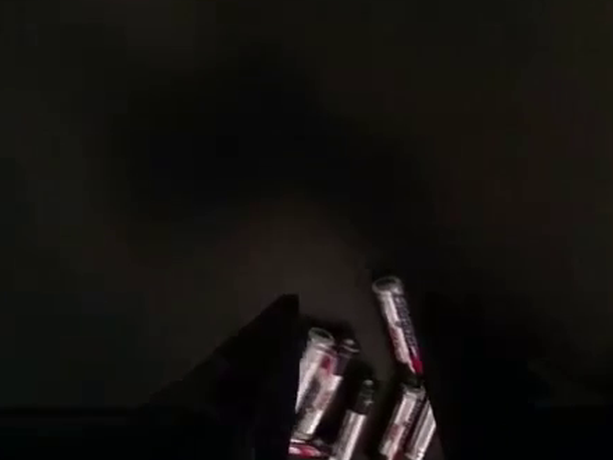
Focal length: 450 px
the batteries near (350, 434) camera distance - 0.178 m
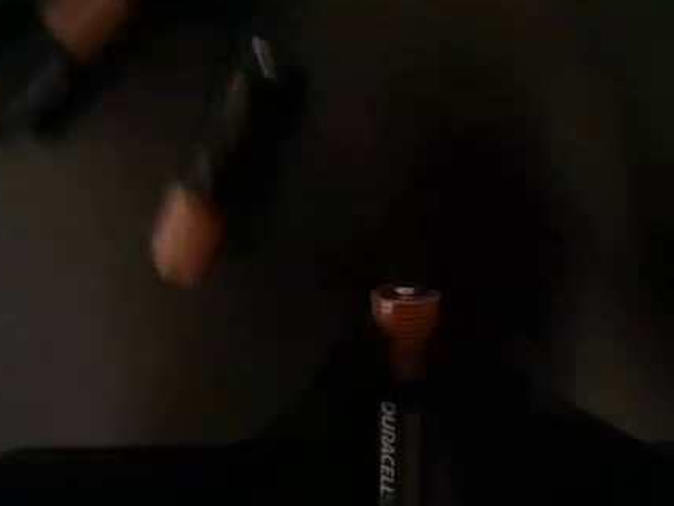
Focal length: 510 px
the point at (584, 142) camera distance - 0.101 m
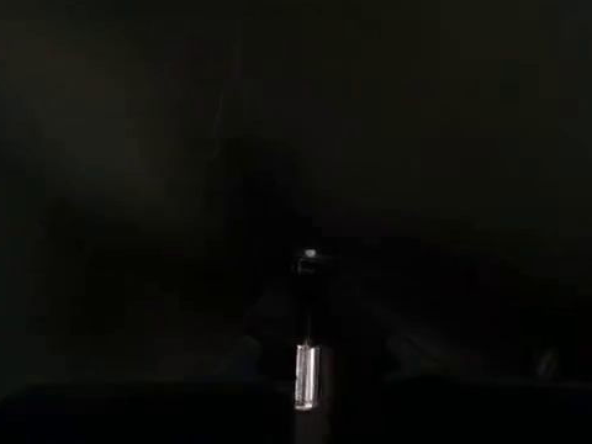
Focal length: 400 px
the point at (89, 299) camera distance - 0.111 m
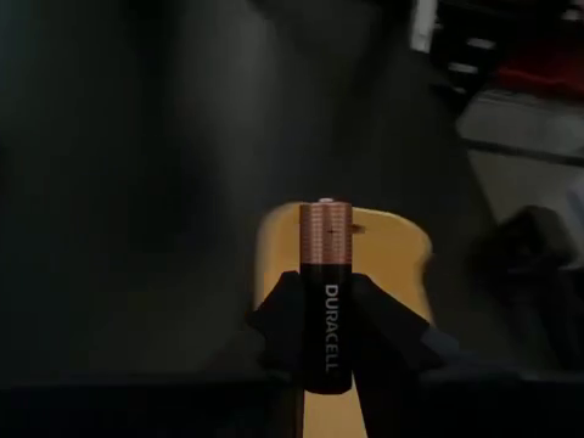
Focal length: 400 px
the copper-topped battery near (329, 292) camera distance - 0.094 m
